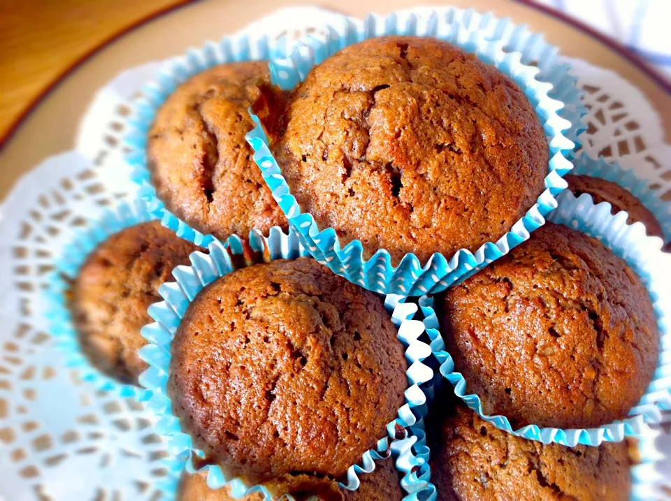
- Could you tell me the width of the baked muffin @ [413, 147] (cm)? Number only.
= 5.9
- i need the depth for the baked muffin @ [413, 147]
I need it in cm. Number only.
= 15.0
